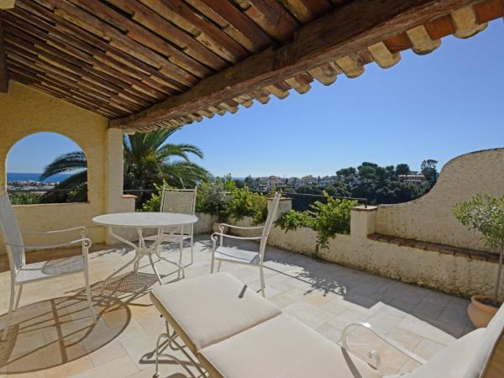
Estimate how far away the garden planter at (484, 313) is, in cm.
223.0
